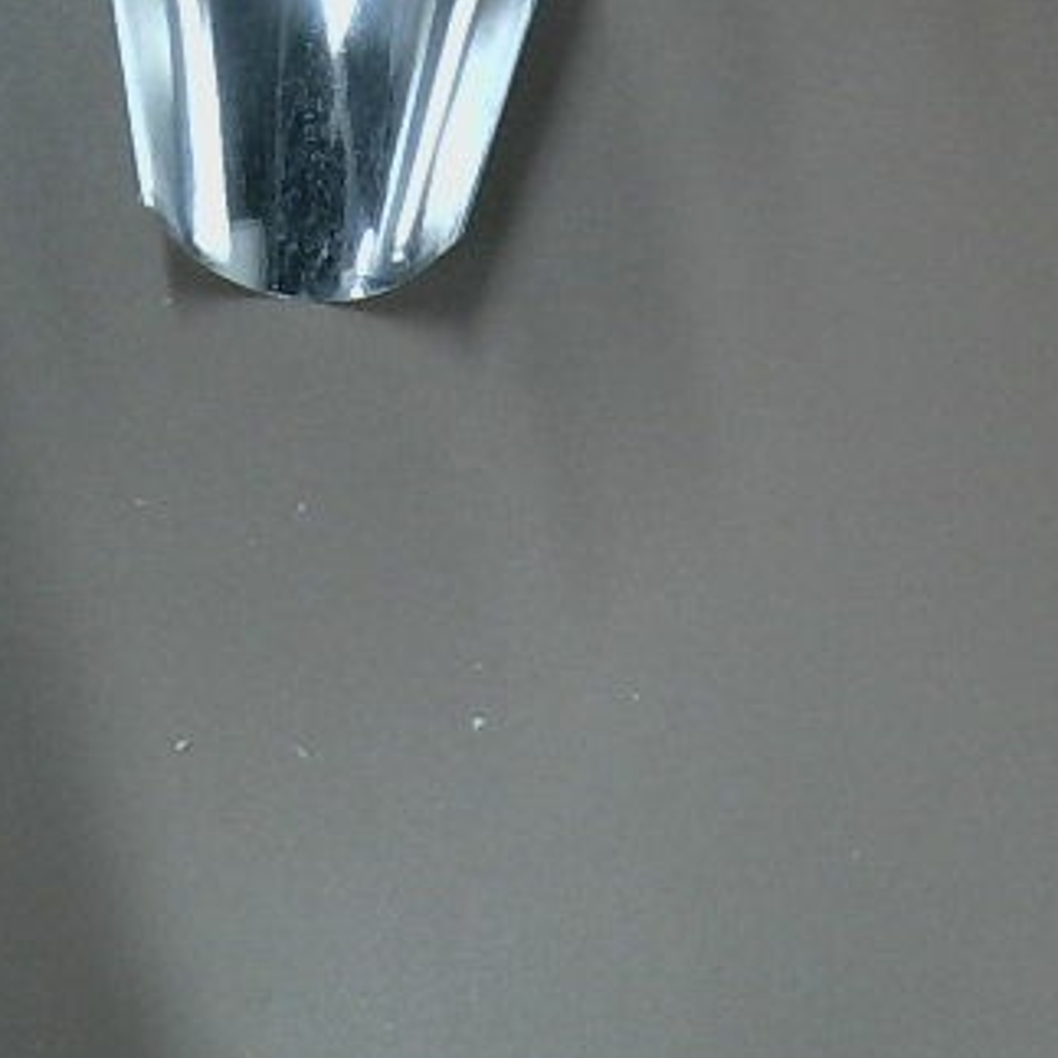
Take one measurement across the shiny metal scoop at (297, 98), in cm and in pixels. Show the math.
Physical size: about 7.9 cm
Endpoints: (126, 98), (509, 98)
Size in pixels = 509 - 126 = 383 px
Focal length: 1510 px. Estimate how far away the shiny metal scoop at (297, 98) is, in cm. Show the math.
Distance from the camera = focal length * physical size / size in pixels = 1510 * 7.9 / 383 = 31.1 cm
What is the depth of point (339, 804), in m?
0.344
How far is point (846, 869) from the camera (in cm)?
34.9
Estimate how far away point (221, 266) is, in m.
0.323
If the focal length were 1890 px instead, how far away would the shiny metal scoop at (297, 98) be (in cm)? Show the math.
Distance from the camera = focal length * physical size / size in pixels = 1890 * 7.9 / 383 = 39.0 cm
